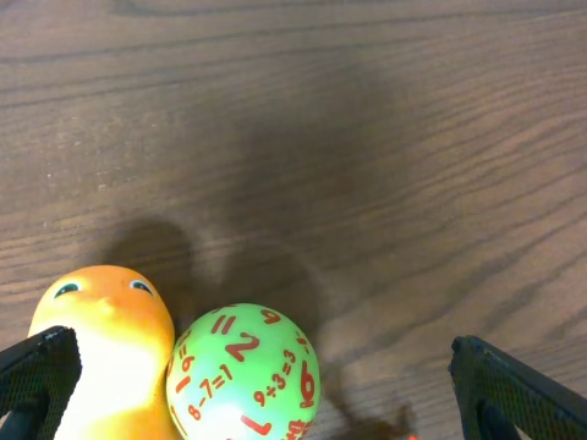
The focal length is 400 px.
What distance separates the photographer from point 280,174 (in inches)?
9.19

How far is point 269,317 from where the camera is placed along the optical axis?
0.167m

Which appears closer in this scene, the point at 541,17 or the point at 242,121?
the point at 242,121

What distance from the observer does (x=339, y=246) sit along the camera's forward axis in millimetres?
225

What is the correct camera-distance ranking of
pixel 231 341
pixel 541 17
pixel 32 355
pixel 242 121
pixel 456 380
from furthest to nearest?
pixel 541 17 → pixel 242 121 → pixel 231 341 → pixel 456 380 → pixel 32 355

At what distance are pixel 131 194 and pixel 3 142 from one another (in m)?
0.088

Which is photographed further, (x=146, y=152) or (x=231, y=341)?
(x=146, y=152)

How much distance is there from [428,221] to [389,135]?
0.186 ft

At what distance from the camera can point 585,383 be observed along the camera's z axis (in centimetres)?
21.7

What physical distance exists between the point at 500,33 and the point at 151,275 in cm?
26.7

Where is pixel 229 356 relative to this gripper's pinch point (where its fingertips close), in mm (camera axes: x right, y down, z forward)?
(-16, 17, 54)

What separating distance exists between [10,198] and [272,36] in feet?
0.620

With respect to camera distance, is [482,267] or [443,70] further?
[443,70]

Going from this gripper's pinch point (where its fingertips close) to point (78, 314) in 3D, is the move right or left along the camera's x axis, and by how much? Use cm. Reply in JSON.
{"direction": "left", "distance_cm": 7.5}

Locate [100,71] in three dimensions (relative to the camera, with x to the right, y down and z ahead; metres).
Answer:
(-0.122, -0.095, 0.241)

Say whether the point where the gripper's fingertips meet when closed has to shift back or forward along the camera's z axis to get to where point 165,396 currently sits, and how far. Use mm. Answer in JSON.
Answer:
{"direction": "forward", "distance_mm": 76}

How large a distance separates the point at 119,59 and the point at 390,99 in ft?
0.569

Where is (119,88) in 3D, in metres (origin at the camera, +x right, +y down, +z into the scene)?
(-0.109, -0.083, 0.239)

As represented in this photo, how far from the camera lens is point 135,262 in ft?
0.706

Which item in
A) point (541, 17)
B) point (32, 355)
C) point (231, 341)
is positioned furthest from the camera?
point (541, 17)

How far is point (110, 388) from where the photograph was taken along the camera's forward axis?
149mm

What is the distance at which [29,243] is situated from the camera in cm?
21.3

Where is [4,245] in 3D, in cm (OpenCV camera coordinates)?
(-16.5, 1.4, 21.2)

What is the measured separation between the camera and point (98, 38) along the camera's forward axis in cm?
24.7

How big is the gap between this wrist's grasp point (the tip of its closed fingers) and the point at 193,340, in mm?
72

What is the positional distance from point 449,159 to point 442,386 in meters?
0.127

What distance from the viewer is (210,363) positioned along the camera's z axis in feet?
0.484
